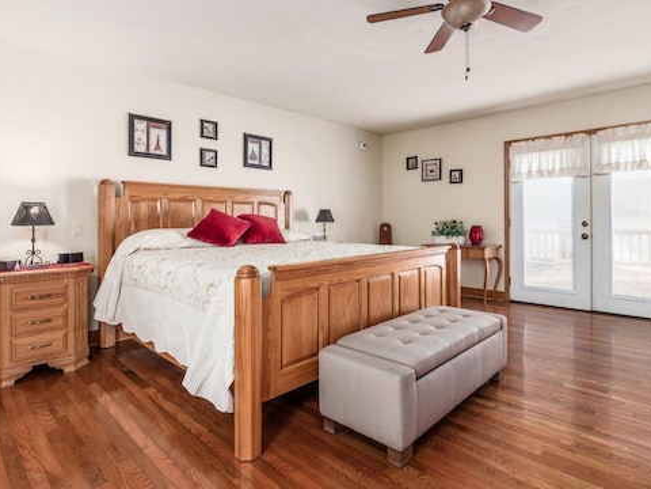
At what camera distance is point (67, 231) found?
3.48 m

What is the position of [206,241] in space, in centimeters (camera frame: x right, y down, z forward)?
(-100, -3, 349)

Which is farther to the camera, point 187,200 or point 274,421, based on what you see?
point 187,200

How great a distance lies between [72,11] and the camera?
2.71 m

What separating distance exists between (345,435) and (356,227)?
13.8 ft

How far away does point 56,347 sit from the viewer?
2983 mm

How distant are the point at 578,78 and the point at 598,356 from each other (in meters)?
2.64

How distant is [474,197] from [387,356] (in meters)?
4.04

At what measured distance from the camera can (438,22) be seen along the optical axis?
273cm

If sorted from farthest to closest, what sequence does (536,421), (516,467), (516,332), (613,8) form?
(516,332) > (613,8) > (536,421) > (516,467)

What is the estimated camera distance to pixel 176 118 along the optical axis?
4.09m

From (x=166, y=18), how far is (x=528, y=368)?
349 cm

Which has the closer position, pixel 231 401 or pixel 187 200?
pixel 231 401

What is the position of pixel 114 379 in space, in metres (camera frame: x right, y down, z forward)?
(-1.44, 0.93, 2.84)

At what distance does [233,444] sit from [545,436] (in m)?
1.52

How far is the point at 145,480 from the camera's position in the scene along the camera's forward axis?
1.71 m

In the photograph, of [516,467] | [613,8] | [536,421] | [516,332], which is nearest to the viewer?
[516,467]

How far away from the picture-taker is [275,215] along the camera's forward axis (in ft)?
15.7

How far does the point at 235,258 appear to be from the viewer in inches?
102

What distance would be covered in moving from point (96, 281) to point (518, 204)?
15.5 feet

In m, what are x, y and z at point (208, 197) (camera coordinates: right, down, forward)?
(-1.19, -0.48, 4.18)

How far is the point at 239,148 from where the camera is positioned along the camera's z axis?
4584 millimetres

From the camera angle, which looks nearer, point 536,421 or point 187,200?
point 536,421
